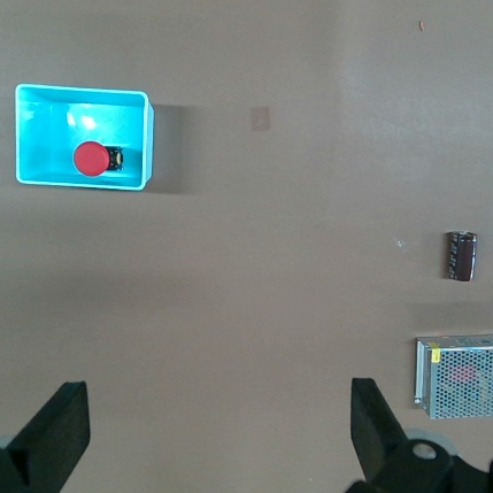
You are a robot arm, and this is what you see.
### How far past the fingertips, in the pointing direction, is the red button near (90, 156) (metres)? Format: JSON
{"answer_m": 0.334}

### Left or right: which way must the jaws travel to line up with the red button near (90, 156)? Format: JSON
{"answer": "left"}

